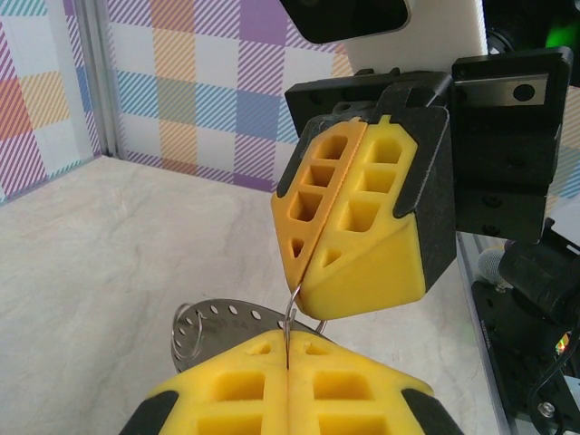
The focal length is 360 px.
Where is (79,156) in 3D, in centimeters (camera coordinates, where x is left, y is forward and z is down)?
(43.1, 74.1, -13.1)

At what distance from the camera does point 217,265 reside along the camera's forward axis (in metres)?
0.49

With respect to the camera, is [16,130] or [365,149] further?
[16,130]

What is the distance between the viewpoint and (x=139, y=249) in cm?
49.7

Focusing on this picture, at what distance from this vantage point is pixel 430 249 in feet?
0.36

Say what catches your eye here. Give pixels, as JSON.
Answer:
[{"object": "keyring", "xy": [199, 329]}]

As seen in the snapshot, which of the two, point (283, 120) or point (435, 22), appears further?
point (283, 120)

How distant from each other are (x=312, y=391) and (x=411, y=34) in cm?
12.2

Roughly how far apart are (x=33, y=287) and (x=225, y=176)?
443mm

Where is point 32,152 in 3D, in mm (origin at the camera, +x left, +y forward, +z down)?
(454, 632, -118)

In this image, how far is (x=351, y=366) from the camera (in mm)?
71

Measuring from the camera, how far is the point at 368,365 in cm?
7.2

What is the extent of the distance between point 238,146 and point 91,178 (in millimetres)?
287

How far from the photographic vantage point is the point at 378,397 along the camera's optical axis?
0.200 feet

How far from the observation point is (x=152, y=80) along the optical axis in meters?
0.72

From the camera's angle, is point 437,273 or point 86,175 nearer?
point 437,273

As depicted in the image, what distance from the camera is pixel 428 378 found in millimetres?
368

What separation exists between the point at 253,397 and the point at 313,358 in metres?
0.01
